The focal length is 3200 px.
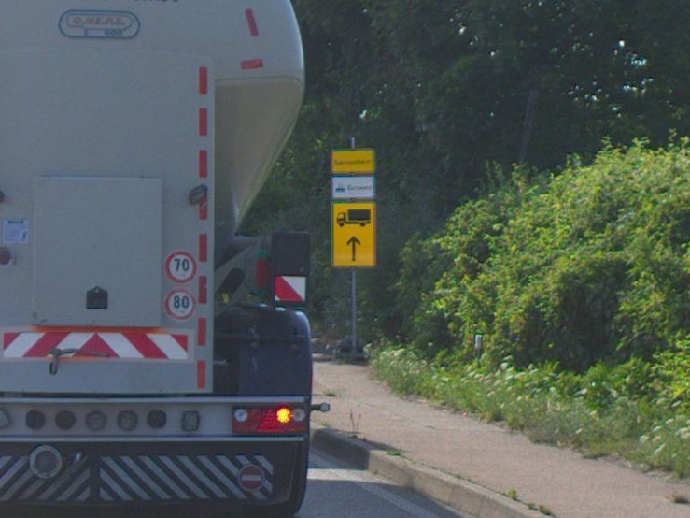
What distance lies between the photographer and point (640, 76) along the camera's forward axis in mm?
47112

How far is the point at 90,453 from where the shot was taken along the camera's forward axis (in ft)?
58.9

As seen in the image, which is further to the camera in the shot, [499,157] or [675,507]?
[499,157]

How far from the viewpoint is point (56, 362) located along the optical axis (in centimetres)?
1797

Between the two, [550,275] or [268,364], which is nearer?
[268,364]

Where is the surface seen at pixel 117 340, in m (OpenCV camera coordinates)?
(-1.28, 0.46, 17.96)

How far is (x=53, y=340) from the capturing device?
18.0 m

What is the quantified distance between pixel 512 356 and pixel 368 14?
598 inches

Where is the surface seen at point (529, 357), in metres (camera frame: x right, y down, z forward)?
(1.82, 0.96, 31.56)

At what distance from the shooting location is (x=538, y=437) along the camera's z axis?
25624 millimetres

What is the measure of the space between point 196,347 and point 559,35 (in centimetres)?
2810

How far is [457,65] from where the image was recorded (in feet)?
147

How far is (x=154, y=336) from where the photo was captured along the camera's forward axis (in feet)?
58.9

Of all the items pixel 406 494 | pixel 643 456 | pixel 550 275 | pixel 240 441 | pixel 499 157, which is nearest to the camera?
pixel 240 441

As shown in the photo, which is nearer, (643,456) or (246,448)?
(246,448)

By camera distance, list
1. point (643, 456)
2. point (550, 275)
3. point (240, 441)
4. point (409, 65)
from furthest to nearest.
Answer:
1. point (409, 65)
2. point (550, 275)
3. point (643, 456)
4. point (240, 441)

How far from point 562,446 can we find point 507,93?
20844 millimetres

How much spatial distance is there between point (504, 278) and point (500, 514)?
717 inches

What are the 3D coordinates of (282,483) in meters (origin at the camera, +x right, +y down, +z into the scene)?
(-0.35, 1.26, 18.07)

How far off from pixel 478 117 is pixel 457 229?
2.06 metres

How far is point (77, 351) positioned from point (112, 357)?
21 centimetres

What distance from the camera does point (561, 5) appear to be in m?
44.4

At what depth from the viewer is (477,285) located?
37893mm
